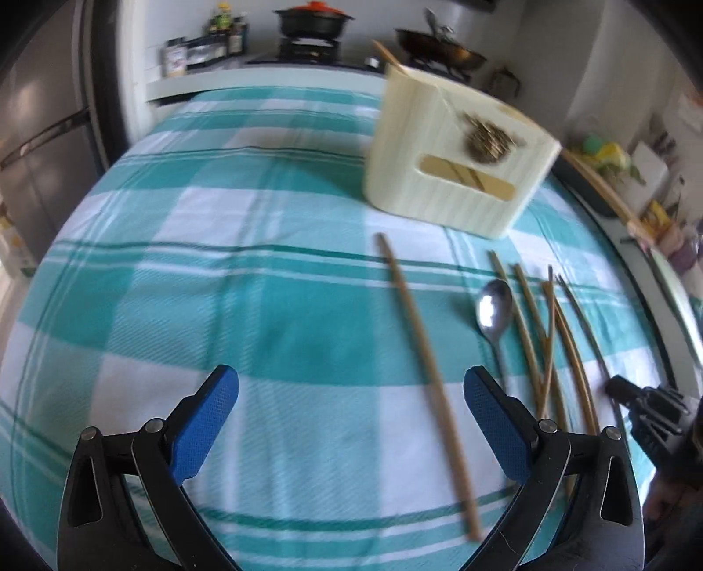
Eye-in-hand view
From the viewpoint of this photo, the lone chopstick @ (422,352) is 0.163 meters away.
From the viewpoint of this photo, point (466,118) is 0.157 meters away.
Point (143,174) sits 0.230 meters from the camera.
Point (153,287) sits 0.154 meters from the camera.
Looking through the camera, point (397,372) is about 0.153 meters away.
